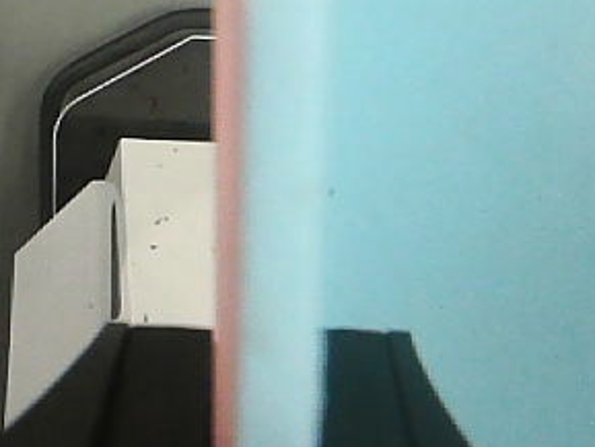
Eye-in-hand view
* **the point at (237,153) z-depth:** 85 mm
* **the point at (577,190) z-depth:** 195 mm
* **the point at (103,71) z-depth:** 1018 mm
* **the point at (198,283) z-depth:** 658 mm
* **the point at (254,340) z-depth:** 85 mm
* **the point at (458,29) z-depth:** 181 mm
